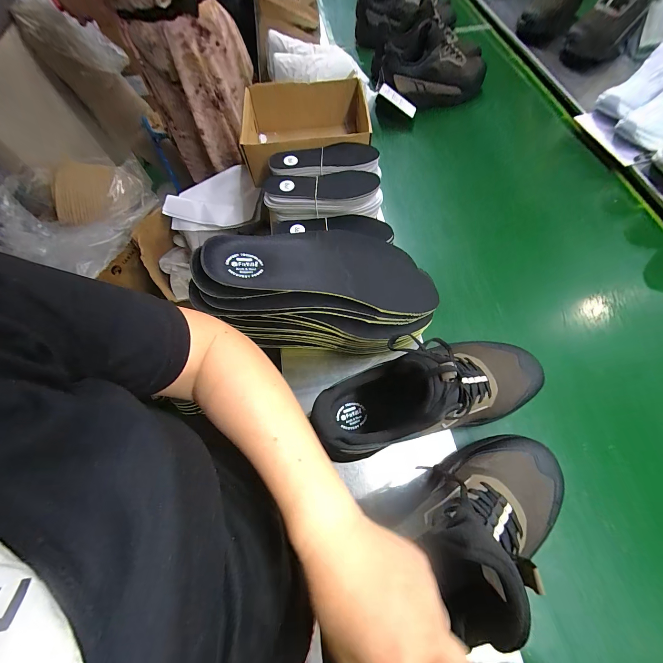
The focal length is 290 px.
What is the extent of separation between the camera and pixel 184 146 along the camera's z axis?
1.02 m

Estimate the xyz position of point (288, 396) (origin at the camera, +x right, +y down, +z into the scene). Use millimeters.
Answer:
(-36, 55, 242)

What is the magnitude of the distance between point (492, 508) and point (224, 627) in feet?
0.82

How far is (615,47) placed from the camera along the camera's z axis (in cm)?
79.8

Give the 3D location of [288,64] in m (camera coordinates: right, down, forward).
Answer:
(-0.088, -0.549, 0.589)

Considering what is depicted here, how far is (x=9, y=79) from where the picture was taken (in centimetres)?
100.2

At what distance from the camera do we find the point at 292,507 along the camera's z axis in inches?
7.54

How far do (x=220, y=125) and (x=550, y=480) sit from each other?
112.3 centimetres

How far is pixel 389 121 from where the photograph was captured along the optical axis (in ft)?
2.23

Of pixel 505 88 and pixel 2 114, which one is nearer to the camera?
pixel 505 88

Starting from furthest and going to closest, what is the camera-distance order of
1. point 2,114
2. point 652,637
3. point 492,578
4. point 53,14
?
point 2,114, point 53,14, point 652,637, point 492,578

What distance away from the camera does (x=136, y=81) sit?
4.222 feet

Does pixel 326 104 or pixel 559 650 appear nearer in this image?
pixel 559 650

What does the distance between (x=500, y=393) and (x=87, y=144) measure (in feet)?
5.57

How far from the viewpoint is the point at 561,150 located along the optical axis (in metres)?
0.77

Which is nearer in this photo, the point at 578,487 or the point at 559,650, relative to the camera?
the point at 559,650

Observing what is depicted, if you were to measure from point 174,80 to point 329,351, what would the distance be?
2.916 ft

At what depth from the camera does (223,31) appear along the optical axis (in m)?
0.68

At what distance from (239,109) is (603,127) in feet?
3.00

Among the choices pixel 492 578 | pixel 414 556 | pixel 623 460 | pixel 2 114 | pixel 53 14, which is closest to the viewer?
pixel 414 556

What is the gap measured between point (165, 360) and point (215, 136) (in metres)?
0.99

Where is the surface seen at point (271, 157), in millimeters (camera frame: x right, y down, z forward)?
(-113, -327, 541)

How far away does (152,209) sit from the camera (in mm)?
901
